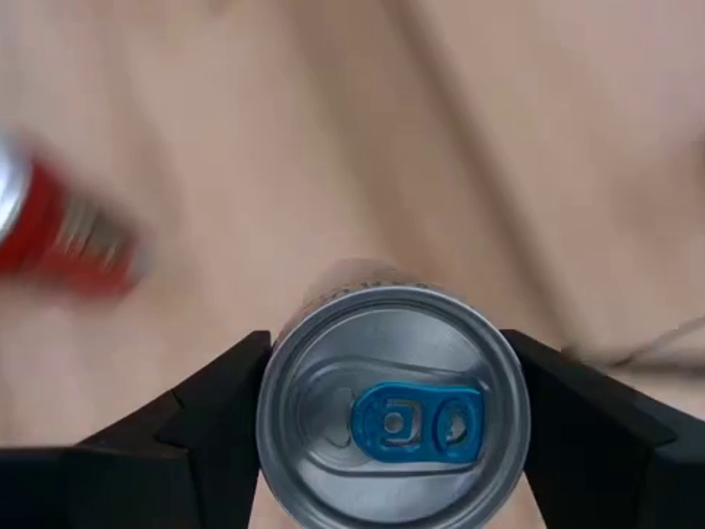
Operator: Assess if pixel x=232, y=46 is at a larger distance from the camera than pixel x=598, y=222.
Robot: Yes
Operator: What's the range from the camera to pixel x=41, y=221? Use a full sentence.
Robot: Along the camera's viewing axis, pixel x=41, y=221 is 20 cm out.
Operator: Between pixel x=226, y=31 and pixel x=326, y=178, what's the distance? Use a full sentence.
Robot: The direct distance between pixel x=226, y=31 and pixel x=326, y=178 works out to 13 cm.
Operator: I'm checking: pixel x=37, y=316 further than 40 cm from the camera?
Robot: No
